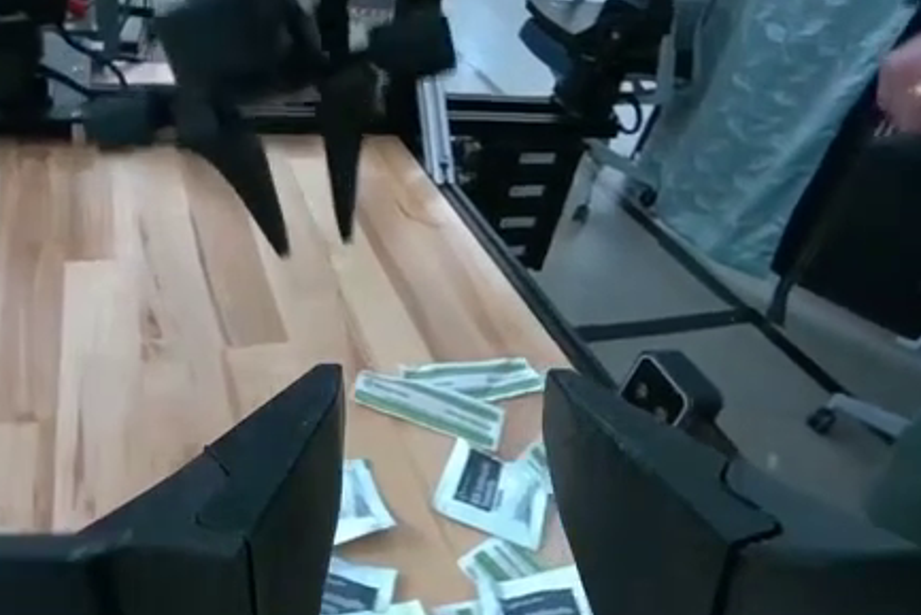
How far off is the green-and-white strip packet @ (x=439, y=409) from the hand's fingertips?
Around 303mm, I'd say.
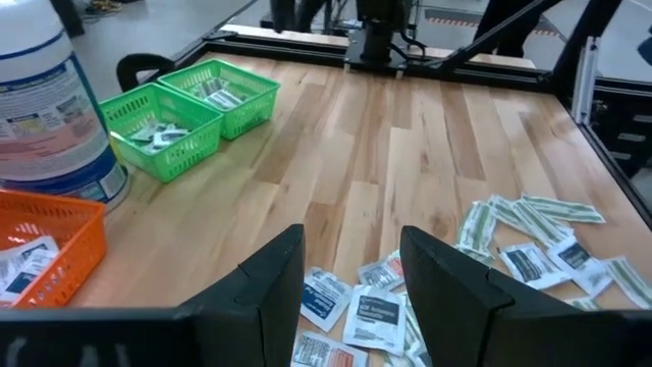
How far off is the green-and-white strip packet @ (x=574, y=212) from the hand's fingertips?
Around 420mm, I'd say.
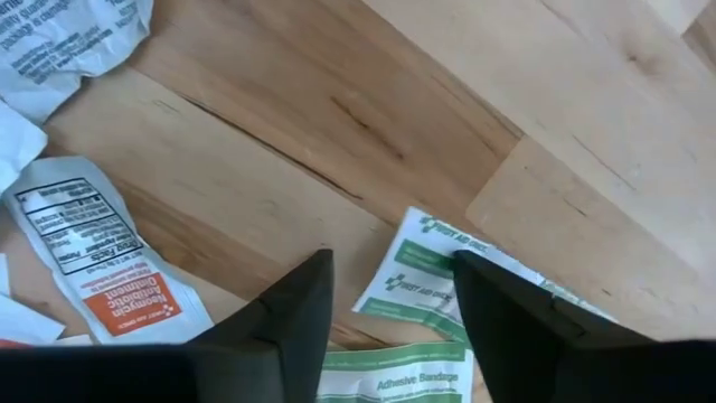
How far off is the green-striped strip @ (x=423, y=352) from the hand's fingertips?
Around 39mm, I'd say.
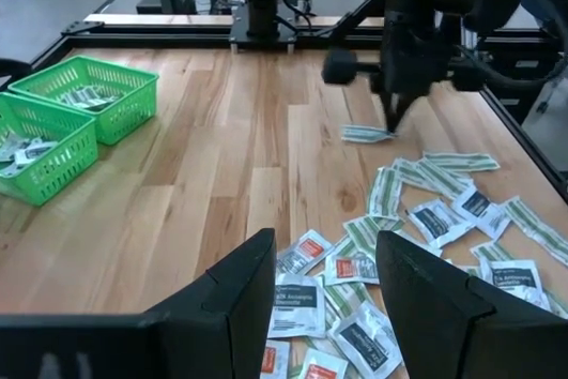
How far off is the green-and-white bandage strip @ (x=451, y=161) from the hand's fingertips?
Around 385mm, I'd say.
